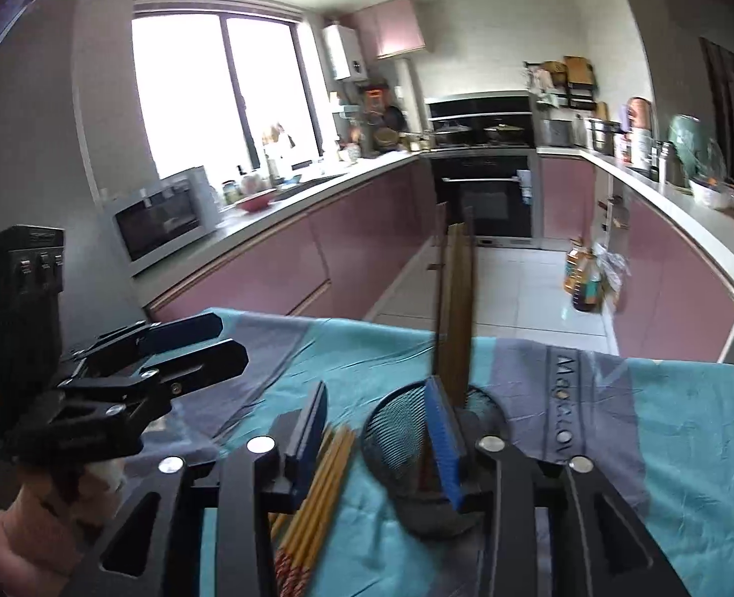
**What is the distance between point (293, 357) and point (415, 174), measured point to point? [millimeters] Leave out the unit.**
2169

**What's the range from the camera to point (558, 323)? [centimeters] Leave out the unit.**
139.1

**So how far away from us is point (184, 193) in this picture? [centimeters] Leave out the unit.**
84.6

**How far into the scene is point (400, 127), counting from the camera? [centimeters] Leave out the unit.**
255.3

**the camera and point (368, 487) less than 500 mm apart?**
yes

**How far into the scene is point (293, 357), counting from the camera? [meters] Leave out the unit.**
0.406

